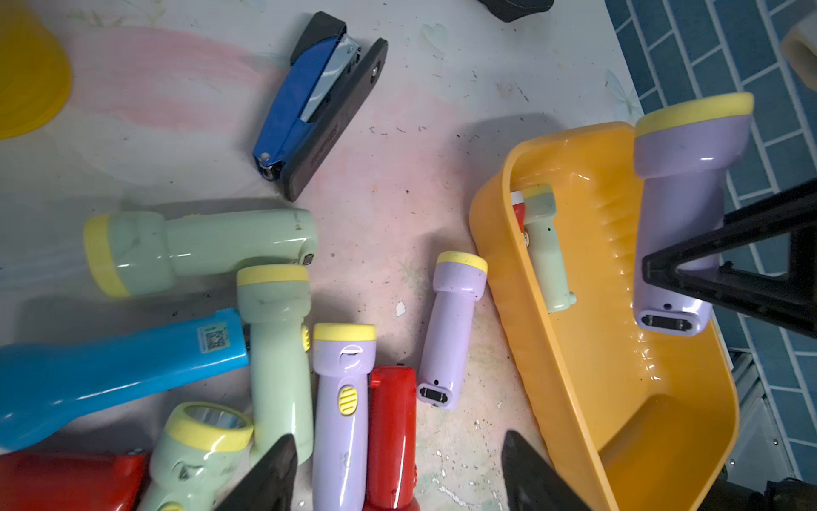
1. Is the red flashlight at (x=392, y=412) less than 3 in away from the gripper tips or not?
no
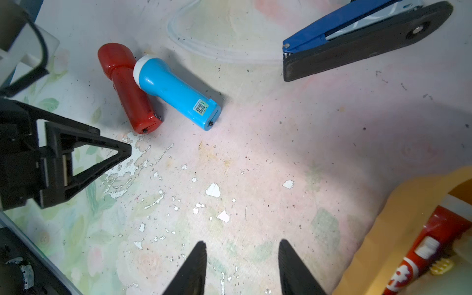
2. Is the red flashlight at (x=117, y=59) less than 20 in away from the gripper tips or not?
yes
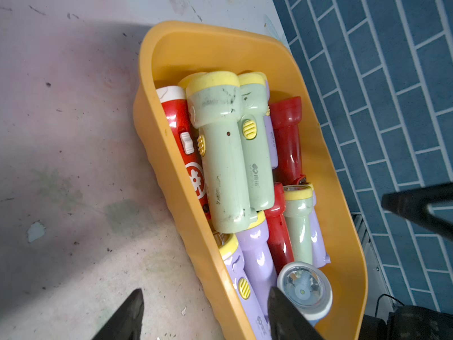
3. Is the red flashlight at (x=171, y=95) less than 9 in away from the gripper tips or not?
yes
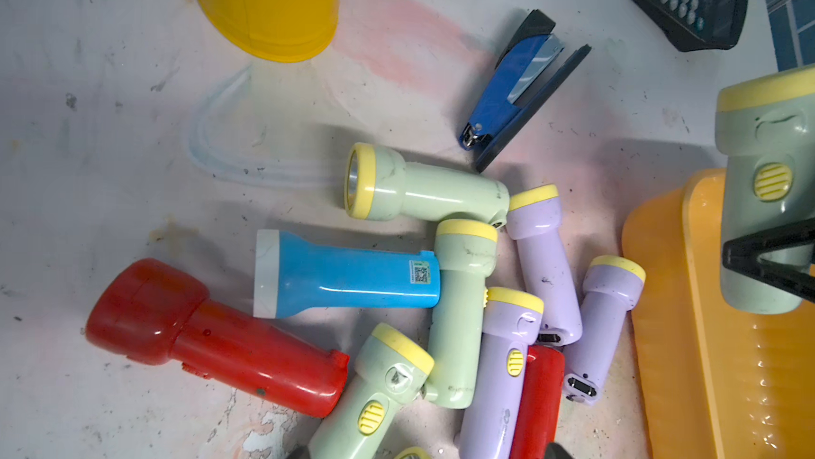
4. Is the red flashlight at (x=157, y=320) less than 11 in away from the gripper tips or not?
yes
